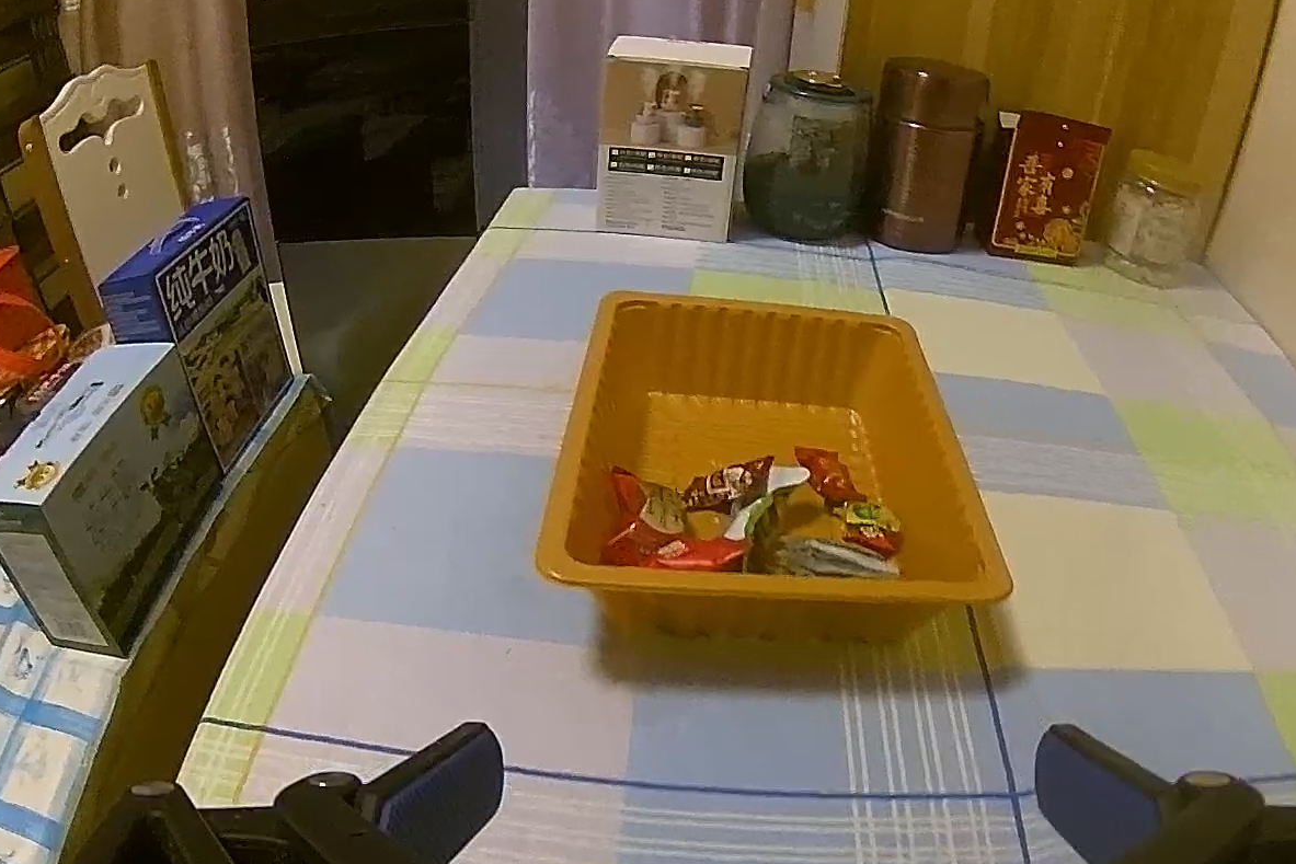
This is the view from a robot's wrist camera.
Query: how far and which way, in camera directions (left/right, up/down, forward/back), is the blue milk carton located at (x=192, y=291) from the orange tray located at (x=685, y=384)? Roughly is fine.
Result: 0.59 meters left, then 0.17 meters up, then 0.16 meters forward
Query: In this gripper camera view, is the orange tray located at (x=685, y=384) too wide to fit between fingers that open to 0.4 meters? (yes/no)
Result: no
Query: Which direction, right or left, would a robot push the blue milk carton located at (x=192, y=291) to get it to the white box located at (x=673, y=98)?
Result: right
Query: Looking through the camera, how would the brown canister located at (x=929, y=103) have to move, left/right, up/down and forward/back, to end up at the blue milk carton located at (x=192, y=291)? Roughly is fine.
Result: 0.81 meters left, then 0.15 meters down, then 0.01 meters forward
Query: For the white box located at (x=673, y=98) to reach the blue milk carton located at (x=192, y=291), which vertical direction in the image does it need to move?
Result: down
